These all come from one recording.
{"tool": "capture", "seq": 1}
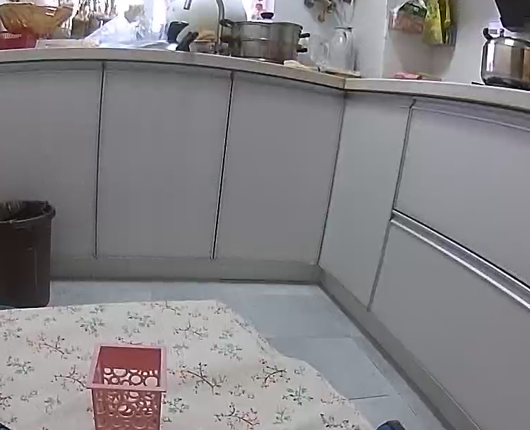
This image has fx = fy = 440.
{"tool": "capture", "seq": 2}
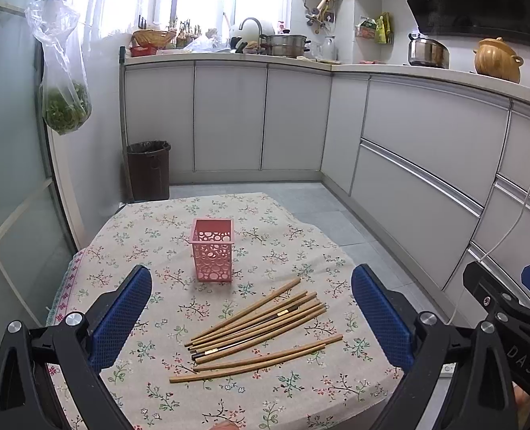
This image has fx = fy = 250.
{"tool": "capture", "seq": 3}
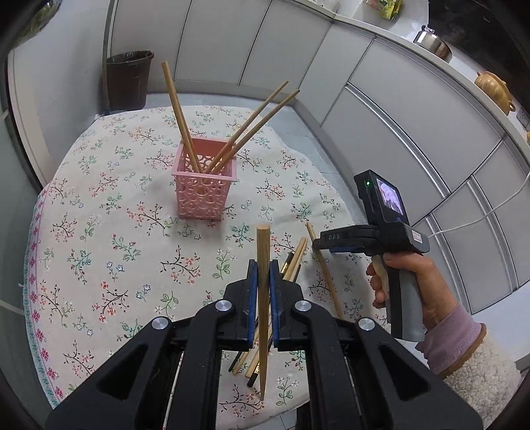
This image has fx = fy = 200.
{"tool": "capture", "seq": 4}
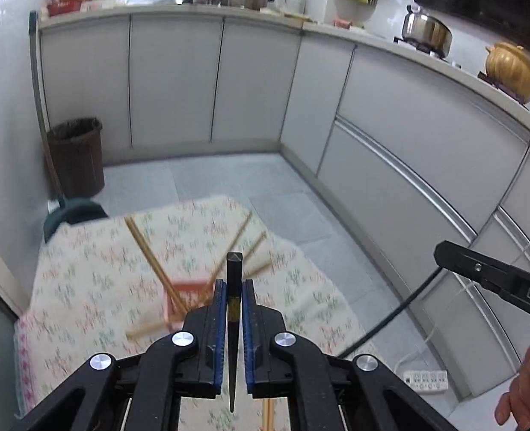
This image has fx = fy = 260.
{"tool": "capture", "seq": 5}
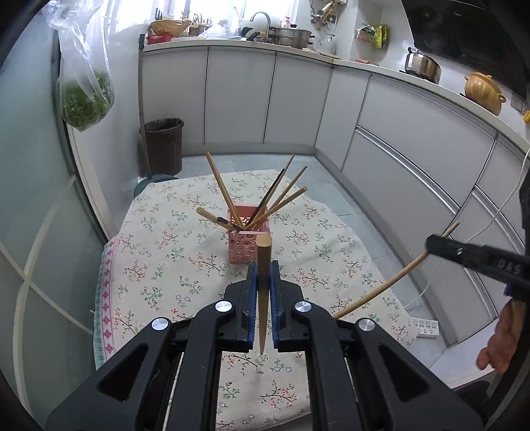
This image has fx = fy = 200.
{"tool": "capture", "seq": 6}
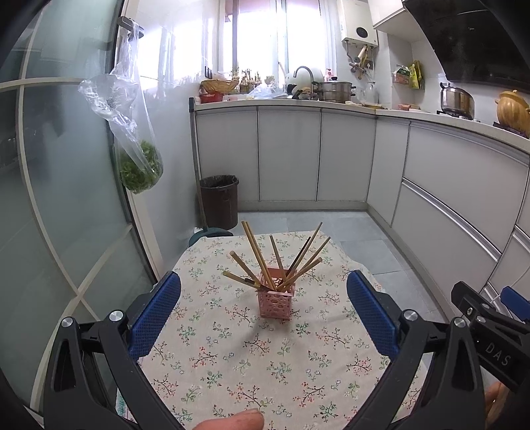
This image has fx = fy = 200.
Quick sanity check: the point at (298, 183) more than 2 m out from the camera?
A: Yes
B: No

B

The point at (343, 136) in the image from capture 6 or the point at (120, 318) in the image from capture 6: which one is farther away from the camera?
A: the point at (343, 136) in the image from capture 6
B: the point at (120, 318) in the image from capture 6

A

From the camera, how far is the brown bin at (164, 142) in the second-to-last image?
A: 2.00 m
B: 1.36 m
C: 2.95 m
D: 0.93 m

D

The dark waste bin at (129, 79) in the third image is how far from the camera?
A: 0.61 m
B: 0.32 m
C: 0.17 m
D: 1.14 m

A

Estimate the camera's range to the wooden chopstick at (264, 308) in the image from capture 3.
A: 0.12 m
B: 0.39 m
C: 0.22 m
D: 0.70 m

A

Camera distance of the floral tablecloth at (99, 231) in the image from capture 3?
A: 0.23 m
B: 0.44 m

A

